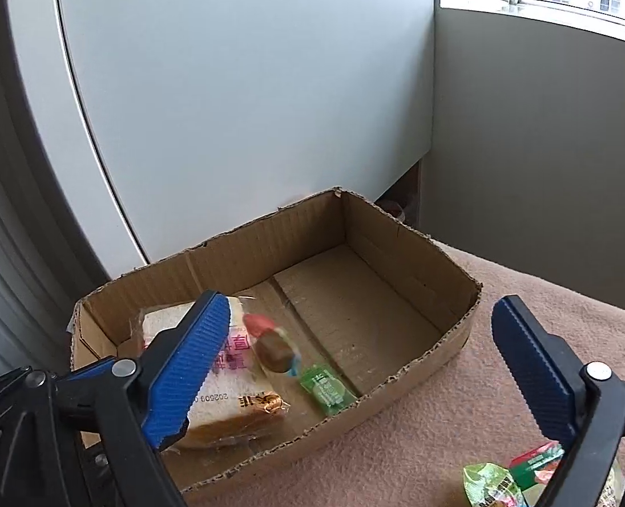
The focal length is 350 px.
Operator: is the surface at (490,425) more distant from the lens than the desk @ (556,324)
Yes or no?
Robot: No
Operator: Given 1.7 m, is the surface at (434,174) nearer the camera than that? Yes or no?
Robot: Yes
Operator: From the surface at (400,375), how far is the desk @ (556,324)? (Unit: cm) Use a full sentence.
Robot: A straight line from the surface at (400,375) to the desk @ (556,324) would be 16.0 cm long.
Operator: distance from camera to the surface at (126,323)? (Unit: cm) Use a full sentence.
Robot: The surface at (126,323) has a depth from the camera of 26.4 cm.
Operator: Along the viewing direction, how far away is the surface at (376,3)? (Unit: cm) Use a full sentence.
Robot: The z-distance from the camera to the surface at (376,3) is 39.8 cm.
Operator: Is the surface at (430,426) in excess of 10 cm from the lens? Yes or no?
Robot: Yes
